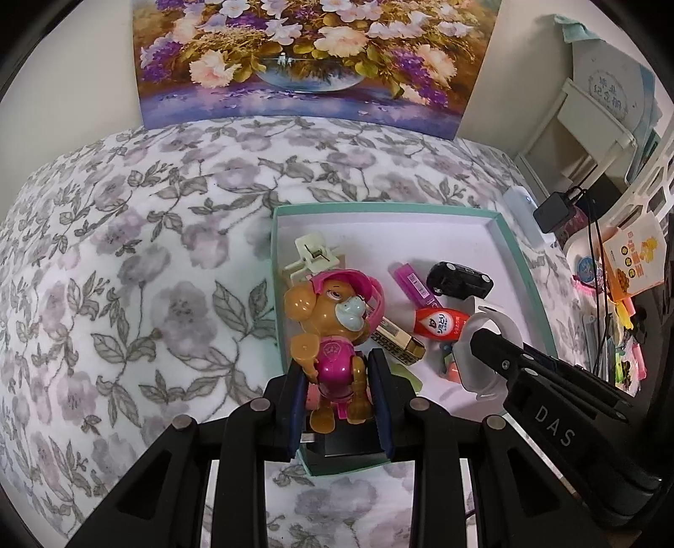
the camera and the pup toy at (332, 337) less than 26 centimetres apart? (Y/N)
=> Y.
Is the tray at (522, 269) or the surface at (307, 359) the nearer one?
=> The surface at (307, 359).
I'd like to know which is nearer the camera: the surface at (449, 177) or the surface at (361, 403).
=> The surface at (361, 403).
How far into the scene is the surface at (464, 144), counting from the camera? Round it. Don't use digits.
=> Forty-two centimetres.
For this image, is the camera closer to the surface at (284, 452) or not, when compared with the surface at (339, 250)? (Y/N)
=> Y.
